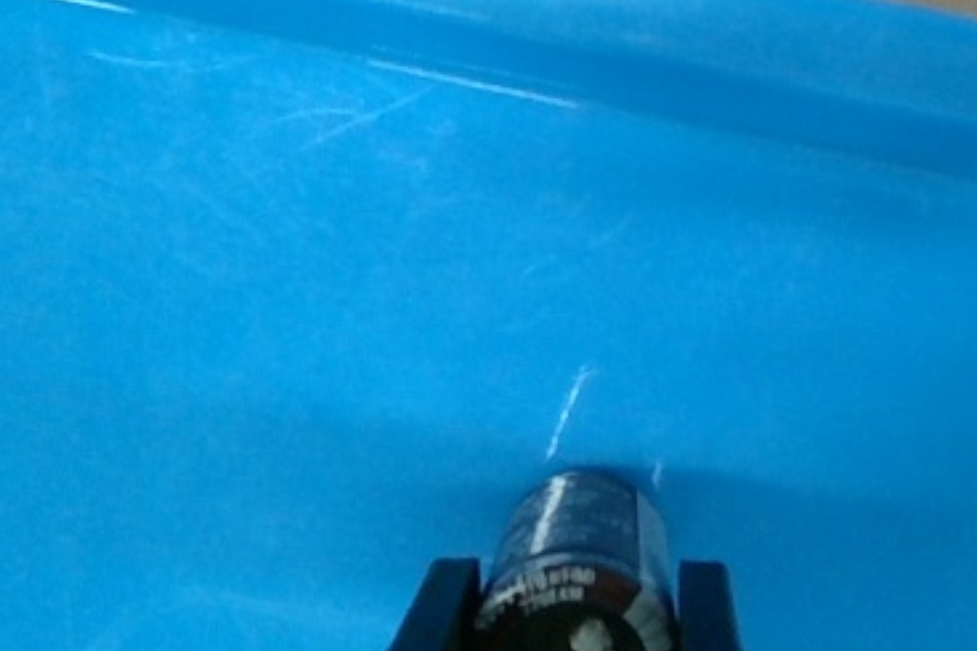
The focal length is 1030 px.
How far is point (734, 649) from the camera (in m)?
0.134
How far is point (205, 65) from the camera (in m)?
0.174
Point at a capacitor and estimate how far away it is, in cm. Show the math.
Location: (569, 620)
Edges: (476, 620), (675, 620)
Span in pixels = 675 - 476 = 199 px
True span ~ 2.8 cm
Depth = focal length * true span / span in pixels = 1030 * 2.8 / 199 = 14.5 cm
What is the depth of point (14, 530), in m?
0.196
